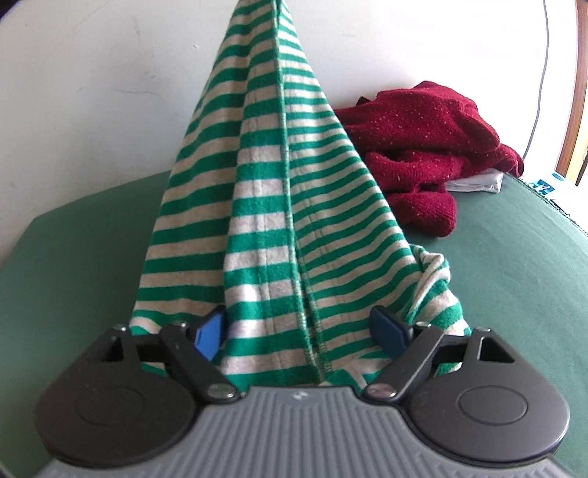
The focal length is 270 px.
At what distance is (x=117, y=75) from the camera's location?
24.0cm

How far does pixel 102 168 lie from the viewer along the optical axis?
306 mm

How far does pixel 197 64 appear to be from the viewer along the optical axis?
277 mm

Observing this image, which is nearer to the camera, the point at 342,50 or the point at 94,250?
the point at 94,250

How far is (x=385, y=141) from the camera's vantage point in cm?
24.4

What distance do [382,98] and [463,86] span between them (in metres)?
0.304

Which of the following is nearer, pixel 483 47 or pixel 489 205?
pixel 489 205

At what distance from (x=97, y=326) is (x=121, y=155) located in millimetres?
264

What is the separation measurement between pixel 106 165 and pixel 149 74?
14.1 centimetres

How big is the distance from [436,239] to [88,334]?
27.8cm

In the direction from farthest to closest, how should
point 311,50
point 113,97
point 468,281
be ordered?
point 311,50 > point 113,97 > point 468,281

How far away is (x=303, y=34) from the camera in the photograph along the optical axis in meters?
0.293

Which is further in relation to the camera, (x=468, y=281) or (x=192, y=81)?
(x=192, y=81)

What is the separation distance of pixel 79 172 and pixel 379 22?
1.636 feet

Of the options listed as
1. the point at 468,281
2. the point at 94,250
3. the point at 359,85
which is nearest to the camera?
the point at 468,281

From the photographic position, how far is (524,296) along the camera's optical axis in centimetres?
15.2

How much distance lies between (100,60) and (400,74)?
17.78 inches

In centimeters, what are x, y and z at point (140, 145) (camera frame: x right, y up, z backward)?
(-22.0, 14.1, -31.3)

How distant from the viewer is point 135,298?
0.566ft

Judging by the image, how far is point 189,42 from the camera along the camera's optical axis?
0.253 m

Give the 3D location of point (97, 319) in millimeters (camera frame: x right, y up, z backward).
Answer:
(-147, -51, -155)

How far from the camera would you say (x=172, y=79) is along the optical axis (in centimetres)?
27.7

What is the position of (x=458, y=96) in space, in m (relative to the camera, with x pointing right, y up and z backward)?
(0.217, 0.210, -0.291)
